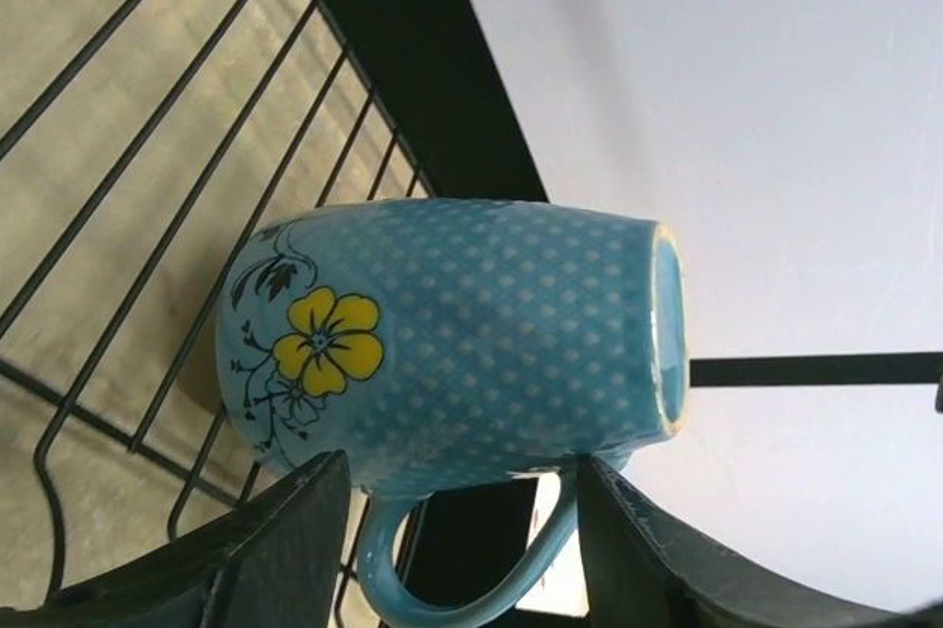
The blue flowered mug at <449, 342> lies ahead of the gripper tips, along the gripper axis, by 15 mm.
